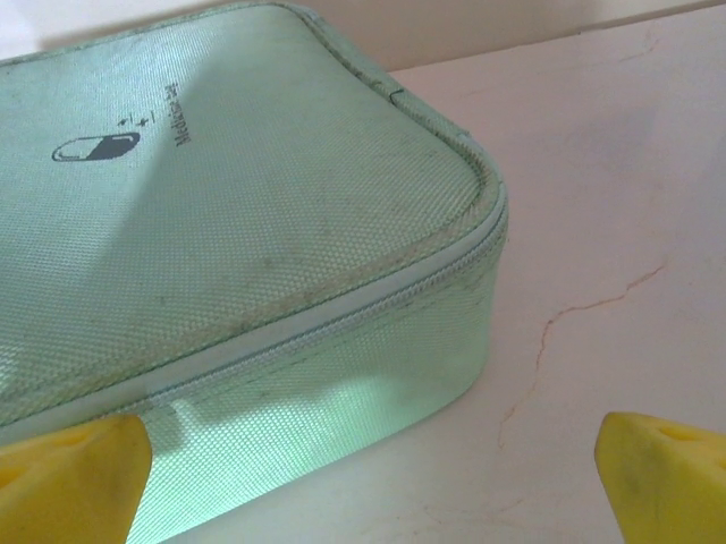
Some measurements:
The side of the gripper that the mint-green zip case at (227, 204) is on is the left.
The remaining forward travel before the fingers are even with the mint-green zip case at (227, 204) is six centimetres.
In my own camera frame, to point at the mint-green zip case at (227, 204) I have to go up.
